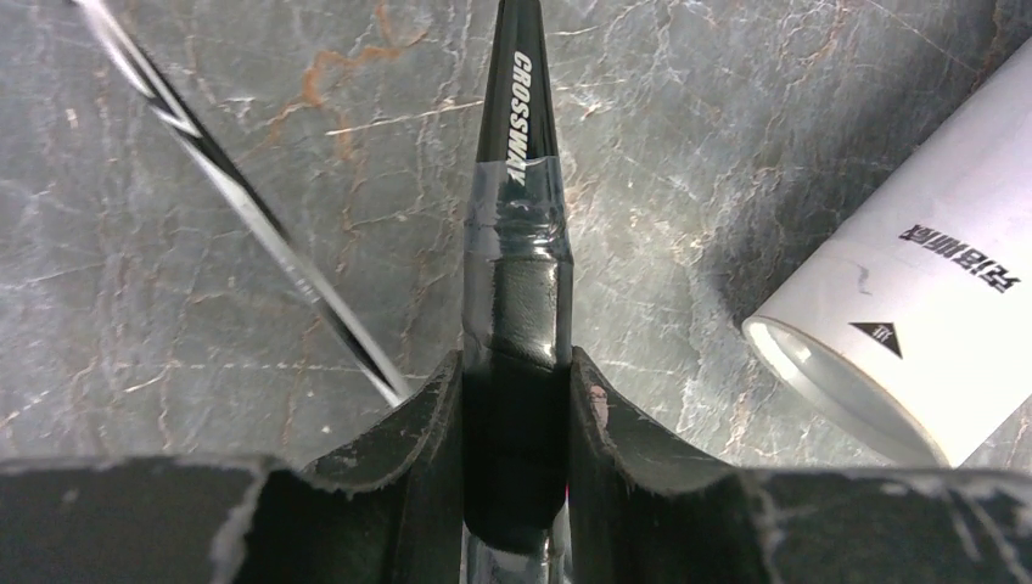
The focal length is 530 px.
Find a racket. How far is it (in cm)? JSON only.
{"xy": [517, 304], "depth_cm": 11.5}
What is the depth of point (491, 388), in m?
0.12
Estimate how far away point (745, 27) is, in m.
0.17
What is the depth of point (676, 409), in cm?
18.7
